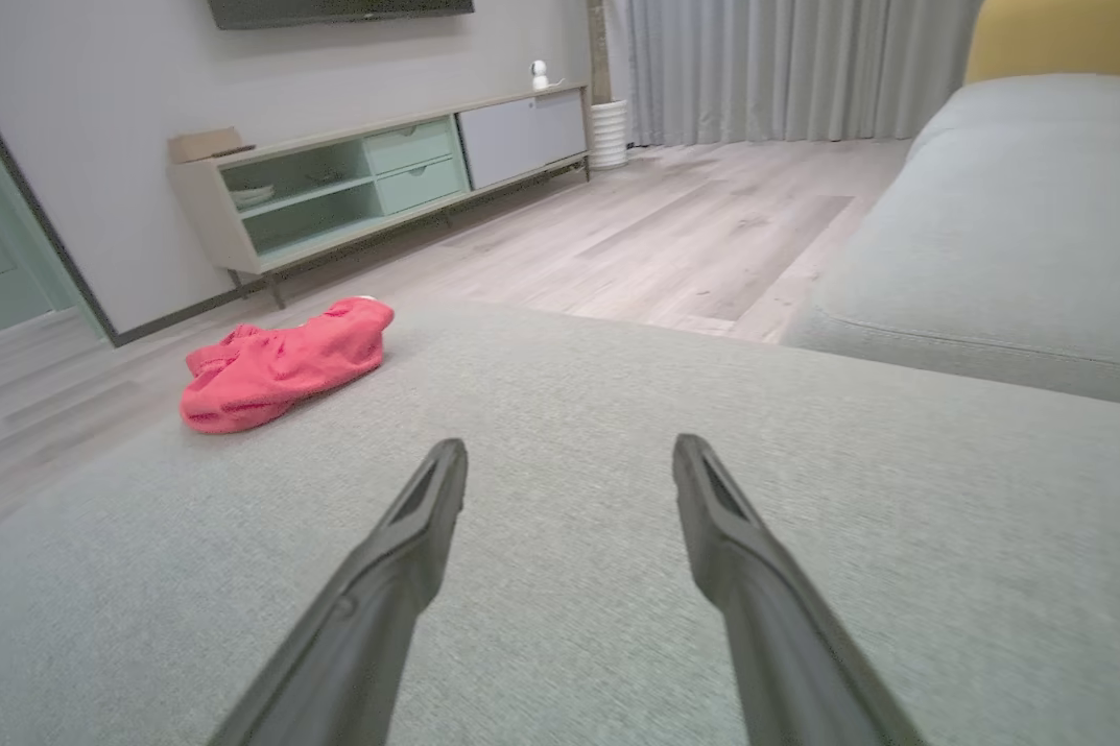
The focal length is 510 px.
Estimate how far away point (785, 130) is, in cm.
324.3
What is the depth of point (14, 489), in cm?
110.3
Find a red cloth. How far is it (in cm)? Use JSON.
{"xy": [262, 368], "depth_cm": 40.6}
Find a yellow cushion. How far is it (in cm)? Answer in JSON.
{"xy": [1042, 32], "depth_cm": 177.7}
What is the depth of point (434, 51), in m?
2.39
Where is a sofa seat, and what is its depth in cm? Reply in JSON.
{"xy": [995, 512], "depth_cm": 21.5}
